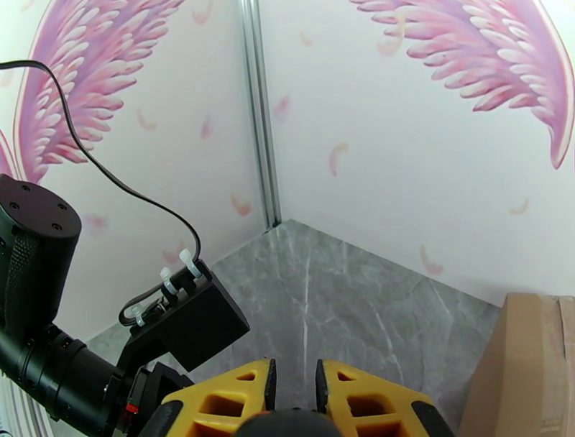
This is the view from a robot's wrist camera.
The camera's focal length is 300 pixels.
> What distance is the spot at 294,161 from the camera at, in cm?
65.3 centimetres, roughly.
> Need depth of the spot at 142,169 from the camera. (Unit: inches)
It's about 19.9 inches away.
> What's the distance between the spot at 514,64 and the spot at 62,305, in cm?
About 84.4 centimetres.
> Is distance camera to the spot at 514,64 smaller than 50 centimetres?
Yes
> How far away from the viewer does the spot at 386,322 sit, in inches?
About 17.4 inches.
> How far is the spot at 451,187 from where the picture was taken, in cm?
Somewhere near 42.9 centimetres.
